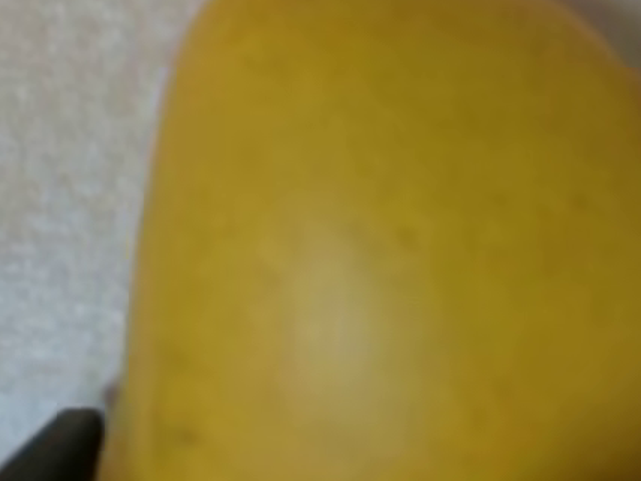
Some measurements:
Operator: Which one is closer up, the spot at [442, 95] or the spot at [77, 35]?
Robot: spot at [442, 95]
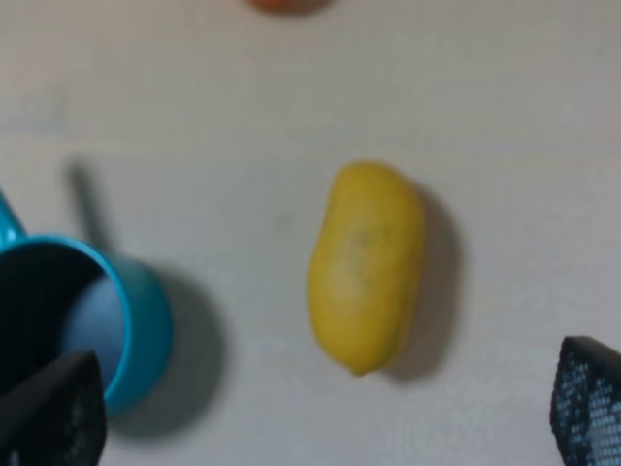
Operator: Which one is closer up, the spot at [345, 334] or the spot at [517, 218]?
Robot: spot at [345, 334]
